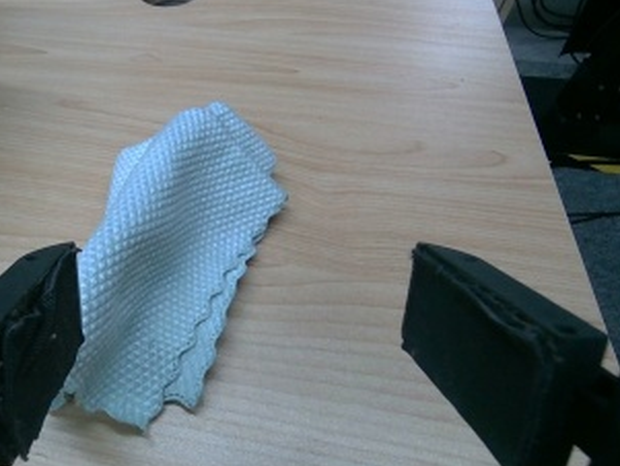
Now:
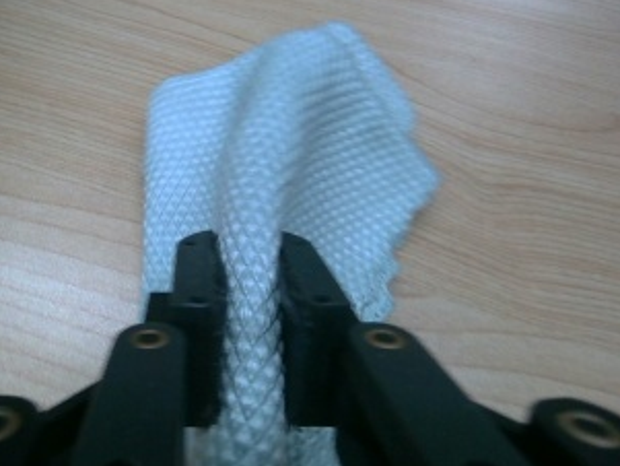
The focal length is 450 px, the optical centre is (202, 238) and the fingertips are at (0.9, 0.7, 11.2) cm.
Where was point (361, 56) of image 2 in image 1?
[230, 121]
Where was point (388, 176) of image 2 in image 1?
[250, 194]
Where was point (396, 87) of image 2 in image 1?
[259, 139]
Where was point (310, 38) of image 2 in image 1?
[193, 114]
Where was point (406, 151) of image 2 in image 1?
[265, 177]
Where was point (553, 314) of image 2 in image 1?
[368, 266]
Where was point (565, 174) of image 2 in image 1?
[380, 181]
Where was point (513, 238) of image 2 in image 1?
[343, 223]
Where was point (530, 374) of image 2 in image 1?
[351, 304]
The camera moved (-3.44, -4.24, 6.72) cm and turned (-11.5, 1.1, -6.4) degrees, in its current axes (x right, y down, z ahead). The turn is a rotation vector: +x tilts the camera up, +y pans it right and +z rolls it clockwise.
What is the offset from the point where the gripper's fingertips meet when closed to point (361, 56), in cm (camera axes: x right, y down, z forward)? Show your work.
Match in image 1: (230, 121)
Lens distortion: small
With the camera's turn undone = (230, 121) rotated by (11.5, -1.1, 6.4) degrees = (242, 22)
Parallax in x = 242 - 361 = -119 px
Pixels from centre = 242 - 202 = 40 px
Depth = (focal length * move right - pixels from centre * move ahead) / parallax = (450 * (-3.44) - 40 * 6.72) / (-119) = (-1548 - 268.8) / (-119) = -1816.8 / (-119) = 15.3 cm
Right of the camera = (x - centre x) * depth / focal length = (361 - 202) * 15.3 / 450 = 5.4 cm
Down from the camera = (y - centre y) * depth / focal length = (56 - 238) * 15.3 / 450 = -6.2 cm
From the fingertips = (right, down, depth) - fingertips = (5.4, -6.2, 15.3) - (0.9, 0.7, 11.2) = (4.5, -6.9, 4.1) cm
Between the fingers? no
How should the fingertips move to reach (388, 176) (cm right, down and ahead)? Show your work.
Match in image 1: (250, 194)
Lens distortion: small
With the camera's turn undone = (250, 194) rotated by (11.5, -1.1, 6.4) degrees = (253, 106)
Parallax in x = 253 - 388 = -135 px
Pixels from centre = 253 - 202 = 51 px
Depth = (focal length * move right - pixels from centre * move ahead) / parallax = (450 * (-3.44) - 51 * 6.72) / (-135) = (-1548 - 342.72) / (-135) = -1890.72 / (-135) = 14.0 cm
Right of the camera = (x - centre x) * depth / focal length = (388 - 202) * 14.0 / 450 = 5.8 cm
Down from the camera = (y - centre y) * depth / focal length = (176 - 238) * 14.0 / 450 = -1.9 cm
From the fingertips = (right, down, depth) - fingertips = (5.8, -1.9, 14.0) - (0.9, 0.7, 11.2) = (4.9, -2.6, 2.8) cm
Between the fingers? no
